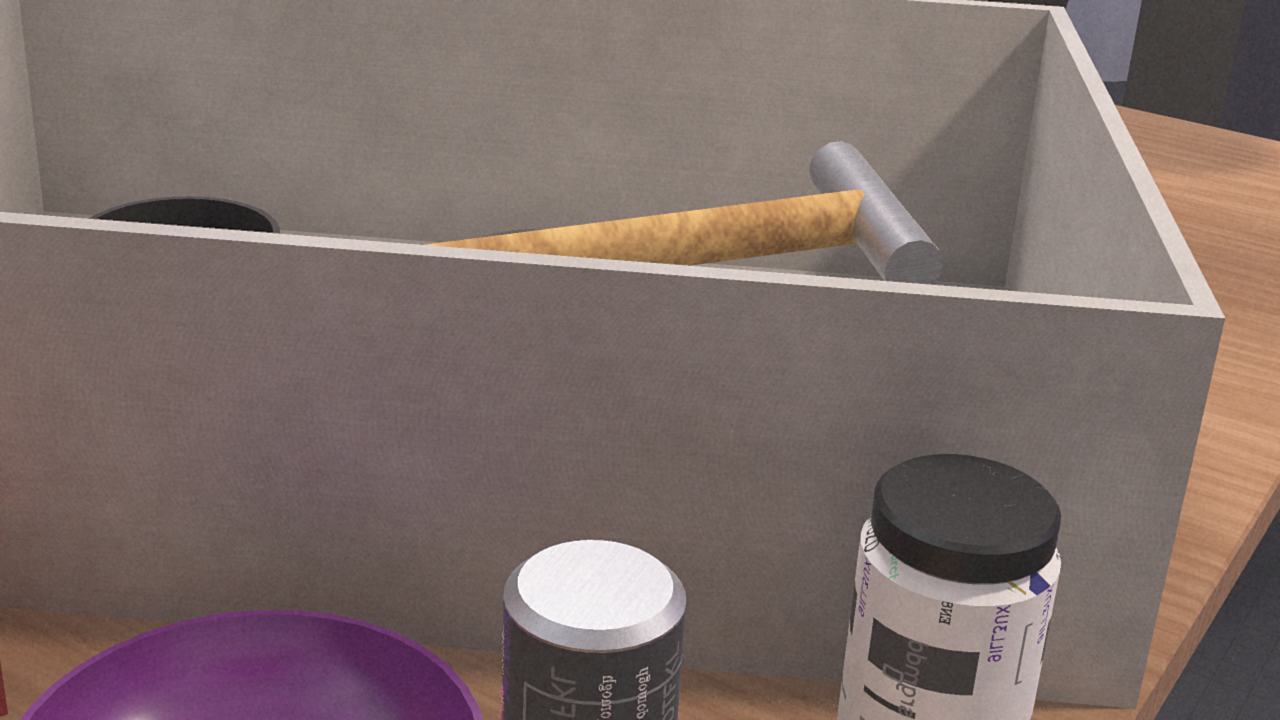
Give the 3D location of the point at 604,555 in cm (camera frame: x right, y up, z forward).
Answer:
(-1.1, -5.8, 51.0)

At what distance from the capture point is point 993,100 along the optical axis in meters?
0.969

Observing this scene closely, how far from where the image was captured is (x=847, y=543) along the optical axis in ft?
2.129

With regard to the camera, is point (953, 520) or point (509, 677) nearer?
point (509, 677)

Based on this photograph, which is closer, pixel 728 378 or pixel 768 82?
pixel 728 378

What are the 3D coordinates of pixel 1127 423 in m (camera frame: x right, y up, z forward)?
(0.175, -0.023, 0.617)

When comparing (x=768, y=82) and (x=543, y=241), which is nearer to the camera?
(x=543, y=241)

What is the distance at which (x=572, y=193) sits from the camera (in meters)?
1.014

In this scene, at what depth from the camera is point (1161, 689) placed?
707mm

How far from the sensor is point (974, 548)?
0.548 meters

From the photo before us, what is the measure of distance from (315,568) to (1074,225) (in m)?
0.397

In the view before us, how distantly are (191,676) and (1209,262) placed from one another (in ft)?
2.327

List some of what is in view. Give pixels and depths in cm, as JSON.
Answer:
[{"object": "jar", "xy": [951, 593], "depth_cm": 55.5}]

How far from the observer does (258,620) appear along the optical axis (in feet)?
2.077

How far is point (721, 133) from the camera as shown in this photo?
99.0cm

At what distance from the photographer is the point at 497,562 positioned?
2.183 ft

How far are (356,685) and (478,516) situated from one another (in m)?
0.078

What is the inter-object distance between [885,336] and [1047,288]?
30.2cm
